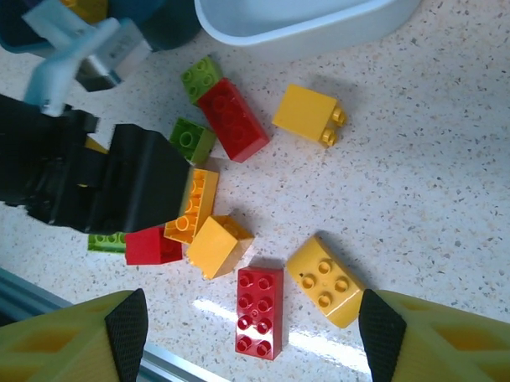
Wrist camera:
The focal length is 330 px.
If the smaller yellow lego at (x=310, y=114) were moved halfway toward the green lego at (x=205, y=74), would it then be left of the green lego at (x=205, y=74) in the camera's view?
no
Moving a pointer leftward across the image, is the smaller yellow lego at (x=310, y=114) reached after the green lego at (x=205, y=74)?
no
